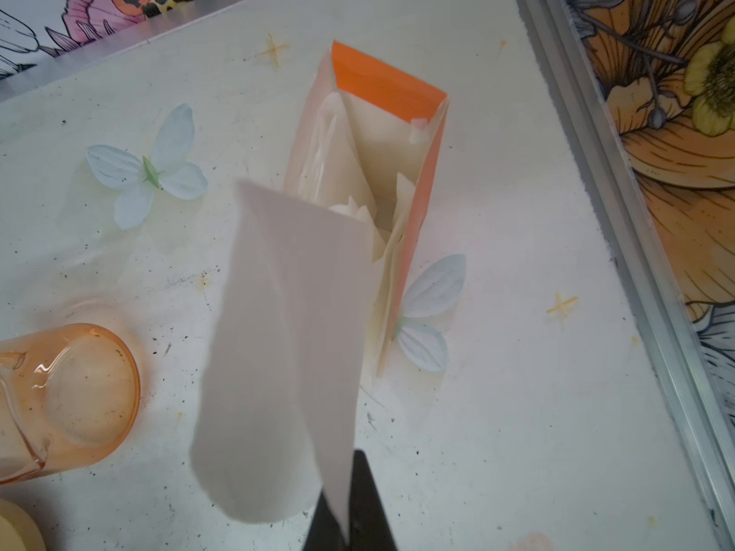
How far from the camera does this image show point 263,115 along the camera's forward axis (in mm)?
268

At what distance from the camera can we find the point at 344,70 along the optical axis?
13.0 centimetres

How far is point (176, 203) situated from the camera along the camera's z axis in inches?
10.23

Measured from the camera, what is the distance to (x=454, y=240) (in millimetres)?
249

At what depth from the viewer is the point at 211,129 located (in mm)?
268

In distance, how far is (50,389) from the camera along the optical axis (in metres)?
0.24

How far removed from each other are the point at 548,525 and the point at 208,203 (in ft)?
1.15

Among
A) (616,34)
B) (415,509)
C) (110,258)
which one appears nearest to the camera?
(415,509)

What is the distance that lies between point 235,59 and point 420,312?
0.26m

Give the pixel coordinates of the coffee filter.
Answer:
(278, 357)

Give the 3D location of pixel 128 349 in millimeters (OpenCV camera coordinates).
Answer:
(-193, 56, 234)

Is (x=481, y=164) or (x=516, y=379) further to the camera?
(x=481, y=164)

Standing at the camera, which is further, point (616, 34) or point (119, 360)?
point (616, 34)

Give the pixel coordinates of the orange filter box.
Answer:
(427, 167)

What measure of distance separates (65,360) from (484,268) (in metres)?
0.35

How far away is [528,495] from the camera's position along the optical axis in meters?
0.22

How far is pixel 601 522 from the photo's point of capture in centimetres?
22.1

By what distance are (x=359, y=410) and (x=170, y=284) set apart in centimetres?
18.5

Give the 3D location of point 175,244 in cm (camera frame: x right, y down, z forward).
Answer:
(-16.5, -2.5, 25.5)
